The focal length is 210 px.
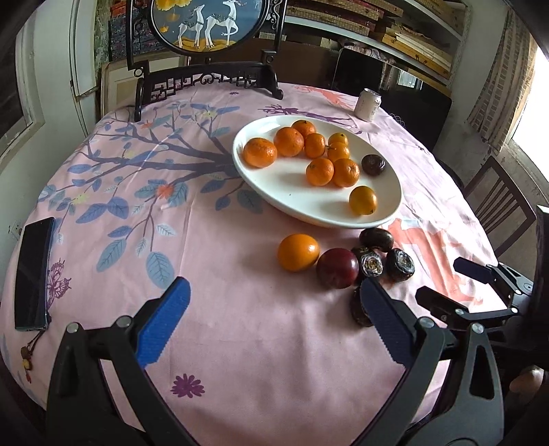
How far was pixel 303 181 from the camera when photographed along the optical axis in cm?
28.4

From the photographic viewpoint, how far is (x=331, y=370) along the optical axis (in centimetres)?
14.1

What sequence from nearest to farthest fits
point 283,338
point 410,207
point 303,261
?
1. point 283,338
2. point 303,261
3. point 410,207

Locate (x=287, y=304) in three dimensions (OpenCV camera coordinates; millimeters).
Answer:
(11, 79, 180)

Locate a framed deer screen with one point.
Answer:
(209, 24)

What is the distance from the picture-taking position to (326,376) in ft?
0.450

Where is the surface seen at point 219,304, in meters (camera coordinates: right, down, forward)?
(-0.049, 0.076, 0.170)

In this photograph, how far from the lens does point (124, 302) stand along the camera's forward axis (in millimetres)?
148

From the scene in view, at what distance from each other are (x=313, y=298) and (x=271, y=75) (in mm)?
565

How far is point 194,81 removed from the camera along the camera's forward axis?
0.435m

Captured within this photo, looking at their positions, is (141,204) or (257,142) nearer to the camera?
(141,204)

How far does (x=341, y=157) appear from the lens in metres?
0.305

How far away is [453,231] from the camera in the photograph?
279 mm

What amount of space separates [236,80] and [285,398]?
65.1cm

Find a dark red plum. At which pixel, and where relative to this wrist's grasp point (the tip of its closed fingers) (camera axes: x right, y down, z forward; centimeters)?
(337, 268), offset (5.7, 1.0, 4.8)

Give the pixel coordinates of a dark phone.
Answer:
(33, 270)

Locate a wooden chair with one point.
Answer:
(497, 202)

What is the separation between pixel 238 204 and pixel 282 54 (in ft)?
3.754

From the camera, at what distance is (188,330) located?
0.149m

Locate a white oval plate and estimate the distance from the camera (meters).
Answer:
(308, 205), 0.254 meters

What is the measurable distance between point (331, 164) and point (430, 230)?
0.647 feet

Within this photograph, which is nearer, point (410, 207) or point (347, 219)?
point (347, 219)
